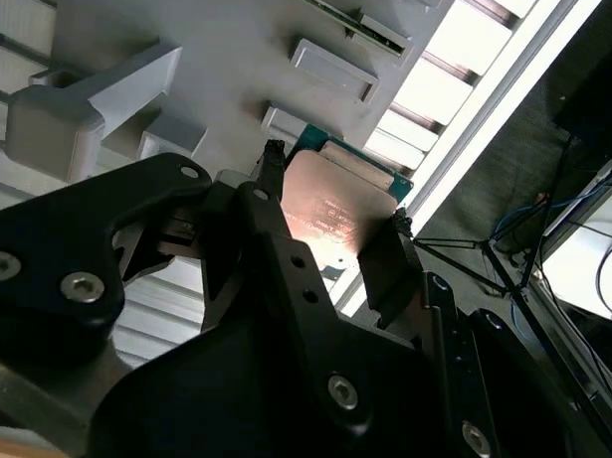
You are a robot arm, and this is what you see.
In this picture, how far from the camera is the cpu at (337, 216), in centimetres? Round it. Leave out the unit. 15
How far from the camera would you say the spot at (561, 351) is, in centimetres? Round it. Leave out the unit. 104
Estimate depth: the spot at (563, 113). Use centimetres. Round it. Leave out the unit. 112
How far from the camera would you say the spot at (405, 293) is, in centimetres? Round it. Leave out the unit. 13
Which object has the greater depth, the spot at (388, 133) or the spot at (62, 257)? spot at (388, 133)
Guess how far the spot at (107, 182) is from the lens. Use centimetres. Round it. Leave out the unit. 9
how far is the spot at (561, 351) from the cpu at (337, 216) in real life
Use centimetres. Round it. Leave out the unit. 116
